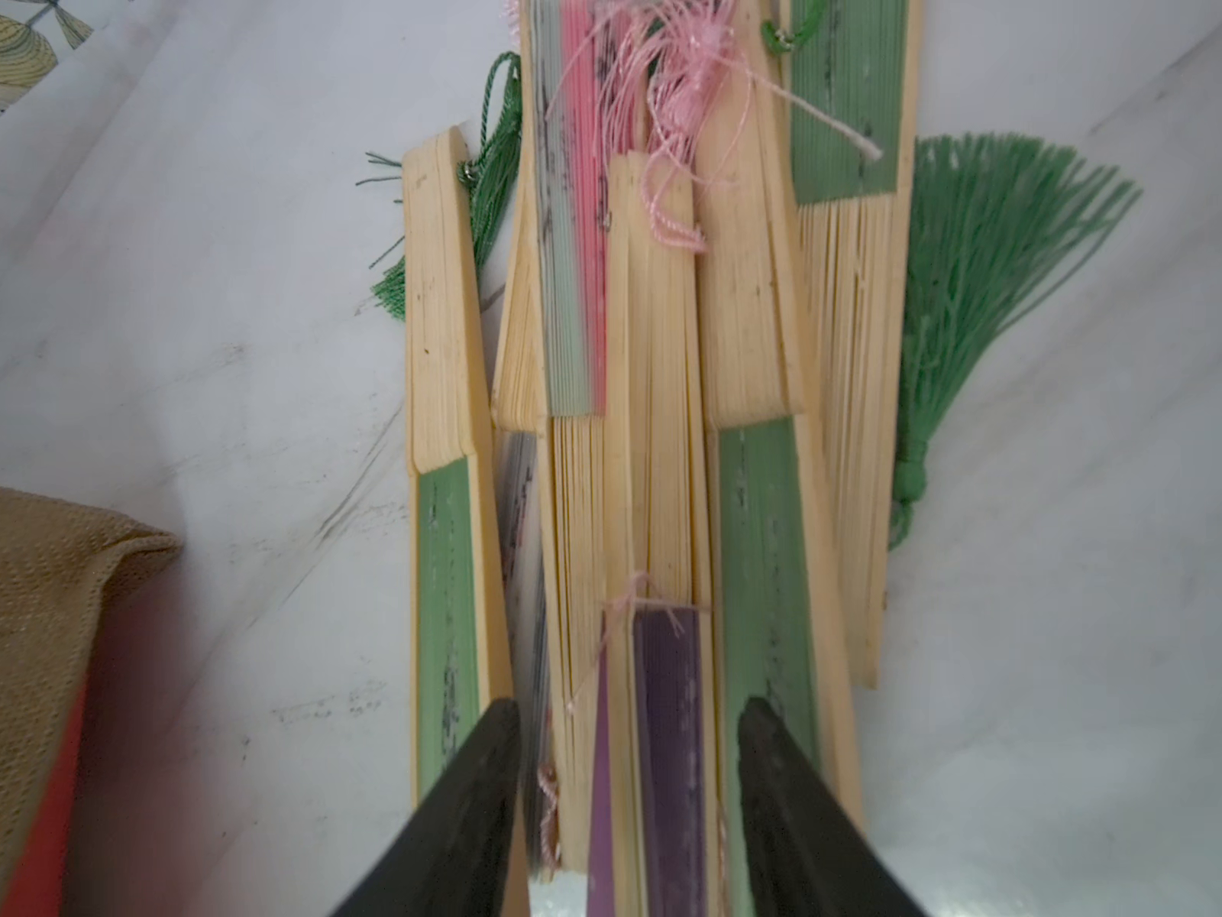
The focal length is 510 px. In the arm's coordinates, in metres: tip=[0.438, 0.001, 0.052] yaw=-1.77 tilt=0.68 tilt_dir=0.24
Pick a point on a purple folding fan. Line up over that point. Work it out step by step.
Purple folding fan: at (670, 674)
Going straight down, the gripper lands at: (645, 714)
Offset right in the picture: about 0.005 m
Offset up in the picture: about 0.007 m
Picture right, in the arm's axes = (cos(yaw), sin(yaw)) = (cos(-1.77), sin(-1.77)) = (-0.198, -0.980)
Picture up, in the arm's axes = (-sin(yaw), cos(yaw)) = (0.980, -0.198)
Move = offset right * picture right + offset up * picture up = 0.005 * (-0.198, -0.980) + 0.007 * (0.980, -0.198) = (0.006, -0.006) m
New position = tip + move = (0.438, 0.001) + (0.006, -0.006) = (0.444, -0.005) m
Length of the move = sqrt(0.006^2 + (-0.006)^2) = 0.008 m
Lined up before moving (within 0.02 m)? 0.008 < 0.02, so yes
